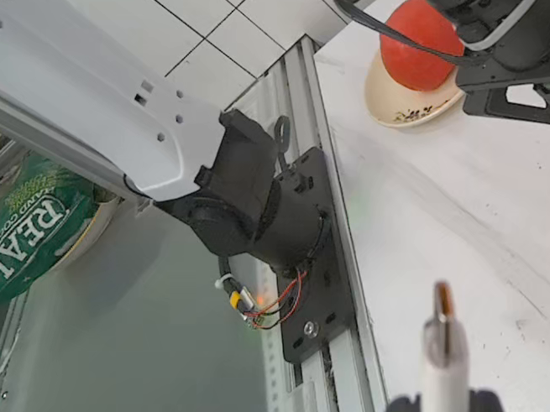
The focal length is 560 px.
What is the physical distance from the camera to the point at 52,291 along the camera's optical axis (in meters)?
0.958

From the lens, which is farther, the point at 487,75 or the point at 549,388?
the point at 549,388

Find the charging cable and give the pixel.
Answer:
(442, 364)

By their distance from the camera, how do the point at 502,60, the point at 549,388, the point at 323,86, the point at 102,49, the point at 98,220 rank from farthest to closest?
the point at 98,220
the point at 323,86
the point at 102,49
the point at 549,388
the point at 502,60

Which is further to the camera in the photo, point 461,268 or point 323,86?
point 323,86

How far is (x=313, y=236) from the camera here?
0.534 meters

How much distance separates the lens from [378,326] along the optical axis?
460mm

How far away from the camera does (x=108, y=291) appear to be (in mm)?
826

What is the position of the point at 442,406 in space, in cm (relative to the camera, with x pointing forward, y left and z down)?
(8.1, -2.4, 2.6)

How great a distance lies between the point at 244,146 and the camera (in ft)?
1.548

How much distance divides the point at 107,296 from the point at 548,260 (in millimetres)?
598

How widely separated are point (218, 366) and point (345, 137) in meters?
0.233

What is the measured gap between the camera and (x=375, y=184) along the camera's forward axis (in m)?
0.535

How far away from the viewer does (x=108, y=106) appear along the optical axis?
402 millimetres

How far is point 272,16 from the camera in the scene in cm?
75.5

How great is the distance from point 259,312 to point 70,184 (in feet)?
1.480

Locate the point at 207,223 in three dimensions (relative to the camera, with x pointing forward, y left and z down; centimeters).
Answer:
(48.4, 4.6, 1.0)

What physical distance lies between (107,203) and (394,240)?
1.786 ft
